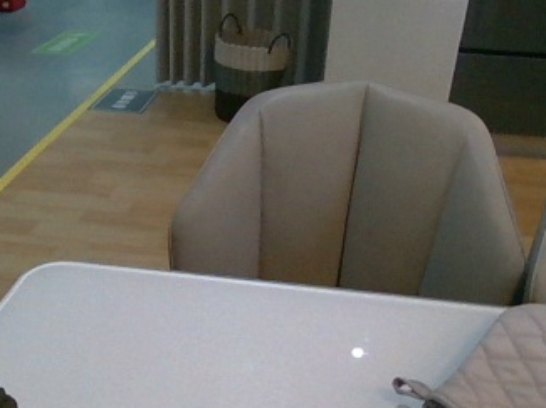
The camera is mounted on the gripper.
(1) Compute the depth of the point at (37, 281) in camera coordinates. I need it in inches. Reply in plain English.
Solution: Roughly 30.8 inches from the viewpoint.
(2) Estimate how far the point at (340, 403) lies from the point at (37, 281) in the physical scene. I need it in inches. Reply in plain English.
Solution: My estimate is 15.5 inches.
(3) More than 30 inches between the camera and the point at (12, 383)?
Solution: No.
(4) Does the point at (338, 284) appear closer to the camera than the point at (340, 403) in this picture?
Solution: No.
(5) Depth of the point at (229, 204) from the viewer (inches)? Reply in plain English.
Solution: I'd say 36.4 inches.
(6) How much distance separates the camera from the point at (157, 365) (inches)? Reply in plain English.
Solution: Close to 25.8 inches.
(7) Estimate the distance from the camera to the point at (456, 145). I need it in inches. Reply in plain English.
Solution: 36.1 inches, roughly.
